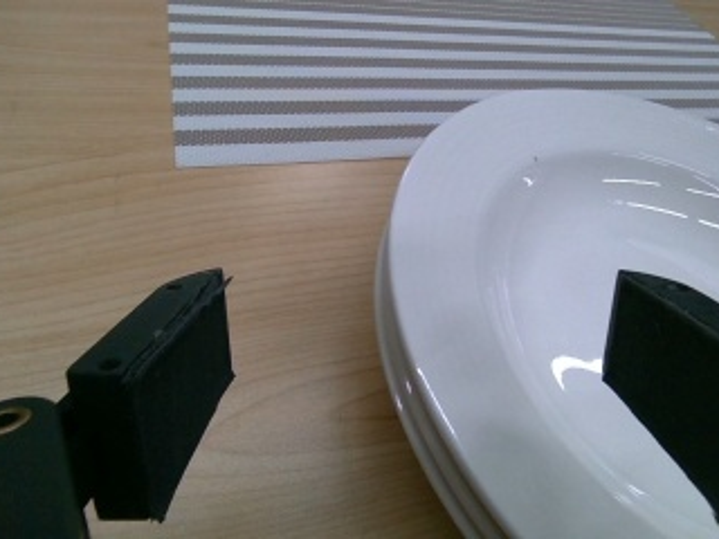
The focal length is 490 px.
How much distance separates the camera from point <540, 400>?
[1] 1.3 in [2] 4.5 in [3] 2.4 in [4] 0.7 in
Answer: [2] 4.5 in
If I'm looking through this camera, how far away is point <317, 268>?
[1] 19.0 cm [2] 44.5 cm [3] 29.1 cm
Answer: [1] 19.0 cm
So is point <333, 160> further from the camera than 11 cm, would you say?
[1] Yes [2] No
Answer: [1] Yes
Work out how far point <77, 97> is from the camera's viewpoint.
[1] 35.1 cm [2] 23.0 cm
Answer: [2] 23.0 cm
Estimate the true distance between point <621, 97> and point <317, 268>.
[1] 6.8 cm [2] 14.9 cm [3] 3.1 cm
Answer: [2] 14.9 cm
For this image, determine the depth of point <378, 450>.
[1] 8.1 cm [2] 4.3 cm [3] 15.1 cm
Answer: [3] 15.1 cm
